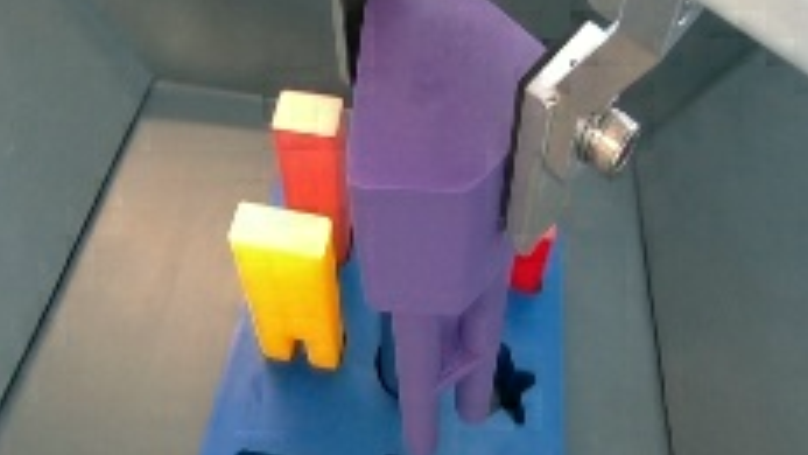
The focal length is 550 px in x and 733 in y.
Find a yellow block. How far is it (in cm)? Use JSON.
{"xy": [285, 260], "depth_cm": 29.6}
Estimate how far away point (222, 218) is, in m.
0.483
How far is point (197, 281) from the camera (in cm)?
45.2
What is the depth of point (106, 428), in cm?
39.3
